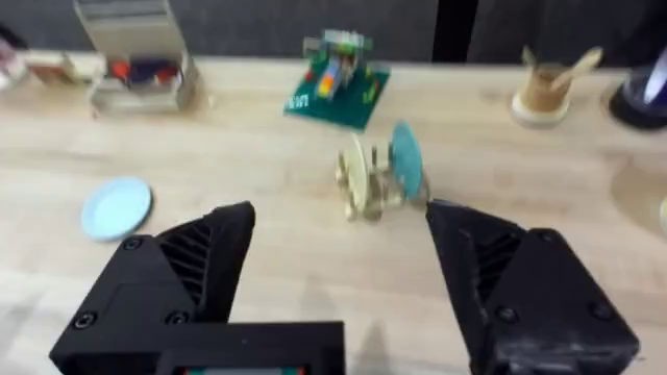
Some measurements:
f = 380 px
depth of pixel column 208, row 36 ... 209.7 centimeters
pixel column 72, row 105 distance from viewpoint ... 78.7 centimeters
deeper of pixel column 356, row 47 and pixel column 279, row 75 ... pixel column 279, row 75
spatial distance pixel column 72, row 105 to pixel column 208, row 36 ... 146.7 centimeters
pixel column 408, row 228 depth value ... 56.2 centimeters
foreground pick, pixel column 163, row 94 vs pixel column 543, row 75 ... pixel column 543, row 75
